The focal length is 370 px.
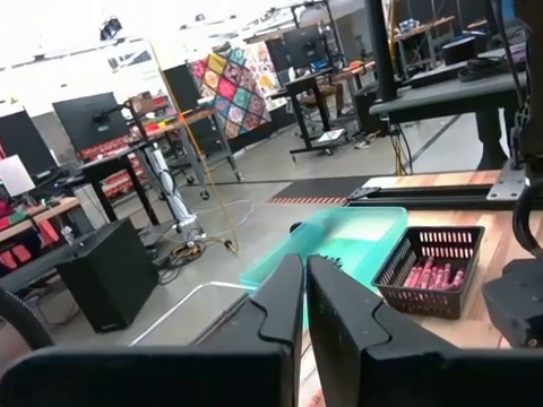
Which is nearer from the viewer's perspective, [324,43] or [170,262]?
[170,262]

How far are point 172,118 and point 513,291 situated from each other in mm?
4530

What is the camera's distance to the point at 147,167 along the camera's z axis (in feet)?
11.99

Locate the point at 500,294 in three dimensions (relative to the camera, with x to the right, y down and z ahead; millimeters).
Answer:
(157, 63, 249)

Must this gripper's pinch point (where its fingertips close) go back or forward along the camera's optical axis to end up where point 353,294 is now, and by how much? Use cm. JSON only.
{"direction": "back", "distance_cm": 3.1}

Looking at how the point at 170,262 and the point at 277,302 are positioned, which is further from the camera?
the point at 170,262

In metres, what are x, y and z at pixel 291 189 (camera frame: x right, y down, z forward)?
(0.205, -0.147, 3.838)

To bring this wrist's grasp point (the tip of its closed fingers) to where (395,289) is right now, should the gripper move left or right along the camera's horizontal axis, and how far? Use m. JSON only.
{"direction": "right", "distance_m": 0.147}

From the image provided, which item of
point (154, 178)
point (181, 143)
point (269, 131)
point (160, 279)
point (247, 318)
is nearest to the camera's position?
point (247, 318)

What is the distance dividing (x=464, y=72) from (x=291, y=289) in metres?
1.12

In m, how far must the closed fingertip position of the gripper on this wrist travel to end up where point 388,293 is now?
0.40

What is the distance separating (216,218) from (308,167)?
4.153 feet

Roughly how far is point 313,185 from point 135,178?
1.78m

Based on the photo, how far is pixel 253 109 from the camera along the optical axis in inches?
245.25

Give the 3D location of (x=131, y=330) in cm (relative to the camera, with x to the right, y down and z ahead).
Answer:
(-89.6, 81.5, 232.9)

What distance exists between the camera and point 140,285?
2.63 m

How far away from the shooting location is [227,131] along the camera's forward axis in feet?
19.76

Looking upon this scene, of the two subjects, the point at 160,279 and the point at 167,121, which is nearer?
the point at 160,279

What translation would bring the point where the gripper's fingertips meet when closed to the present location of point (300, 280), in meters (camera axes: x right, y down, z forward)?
(-0.003, -0.002, -0.024)

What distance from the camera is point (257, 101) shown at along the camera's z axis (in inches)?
245.55

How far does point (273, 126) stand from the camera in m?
6.40

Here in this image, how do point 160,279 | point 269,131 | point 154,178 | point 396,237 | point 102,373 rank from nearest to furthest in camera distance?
point 102,373 → point 396,237 → point 160,279 → point 154,178 → point 269,131

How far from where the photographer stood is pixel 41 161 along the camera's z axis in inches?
142.62

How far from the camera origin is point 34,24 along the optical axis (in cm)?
484.1

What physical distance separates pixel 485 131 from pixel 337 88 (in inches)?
111.48

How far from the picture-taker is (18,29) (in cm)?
474.1

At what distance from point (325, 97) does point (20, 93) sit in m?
4.00
